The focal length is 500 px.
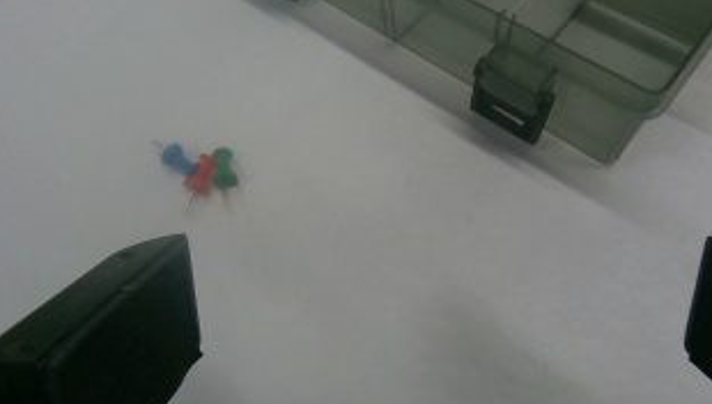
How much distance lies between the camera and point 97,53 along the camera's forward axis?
221 mm

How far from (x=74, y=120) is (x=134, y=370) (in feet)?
0.544

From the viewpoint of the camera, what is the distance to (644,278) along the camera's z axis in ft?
0.483

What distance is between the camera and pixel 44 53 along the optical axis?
225 mm

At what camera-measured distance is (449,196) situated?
6.66 inches

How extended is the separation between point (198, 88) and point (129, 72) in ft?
0.107

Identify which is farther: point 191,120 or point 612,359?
point 191,120

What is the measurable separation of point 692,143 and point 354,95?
0.122m

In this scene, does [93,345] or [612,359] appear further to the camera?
[612,359]

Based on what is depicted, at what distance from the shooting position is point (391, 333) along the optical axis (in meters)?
0.151

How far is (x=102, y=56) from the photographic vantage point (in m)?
0.220

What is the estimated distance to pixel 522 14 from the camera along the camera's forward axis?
5.97 inches

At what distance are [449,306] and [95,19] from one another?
19.8 centimetres

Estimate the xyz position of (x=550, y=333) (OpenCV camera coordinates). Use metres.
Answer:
(0.059, 0.040, 0.144)

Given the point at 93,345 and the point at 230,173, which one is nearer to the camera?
the point at 93,345

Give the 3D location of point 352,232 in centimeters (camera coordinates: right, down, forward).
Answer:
(-0.1, 1.1, 16.8)

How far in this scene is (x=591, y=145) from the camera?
16.1cm

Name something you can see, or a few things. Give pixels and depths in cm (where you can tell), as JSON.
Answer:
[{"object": "pins", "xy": [198, 168], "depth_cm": 18.4}, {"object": "box", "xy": [547, 24]}]
